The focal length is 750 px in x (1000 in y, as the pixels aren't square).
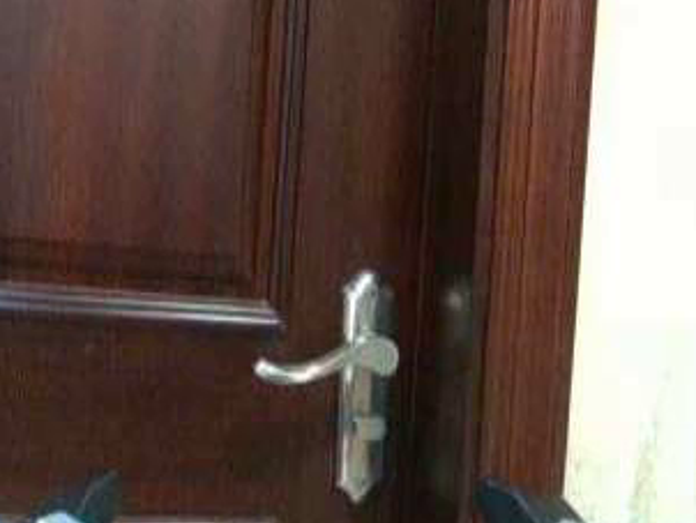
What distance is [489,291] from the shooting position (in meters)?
0.568

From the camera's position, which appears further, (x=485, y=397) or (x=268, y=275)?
(x=268, y=275)

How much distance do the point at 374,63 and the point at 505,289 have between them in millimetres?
187

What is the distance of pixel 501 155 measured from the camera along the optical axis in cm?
56.7

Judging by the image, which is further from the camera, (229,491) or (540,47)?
(229,491)

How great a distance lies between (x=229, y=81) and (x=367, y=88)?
0.119 meters

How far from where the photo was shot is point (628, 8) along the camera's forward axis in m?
0.604

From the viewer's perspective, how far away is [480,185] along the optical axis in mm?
579

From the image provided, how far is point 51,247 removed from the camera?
568mm

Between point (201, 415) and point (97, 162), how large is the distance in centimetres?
17.6

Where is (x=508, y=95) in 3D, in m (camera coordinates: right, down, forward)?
(0.116, -0.092, 0.566)

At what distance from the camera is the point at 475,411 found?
1.874 feet

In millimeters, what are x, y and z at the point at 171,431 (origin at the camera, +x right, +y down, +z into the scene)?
(-145, 105, 602)

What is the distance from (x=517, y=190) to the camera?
1.848 feet

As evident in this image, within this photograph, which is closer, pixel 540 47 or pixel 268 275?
pixel 540 47

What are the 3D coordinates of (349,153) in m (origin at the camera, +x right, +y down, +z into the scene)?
(-0.001, -0.069, 0.639)

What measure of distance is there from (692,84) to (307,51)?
1.005 ft

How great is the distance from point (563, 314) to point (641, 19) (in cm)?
18.9

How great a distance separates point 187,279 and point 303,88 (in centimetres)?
15.4

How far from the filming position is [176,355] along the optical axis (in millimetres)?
600

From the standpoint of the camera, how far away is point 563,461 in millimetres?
569
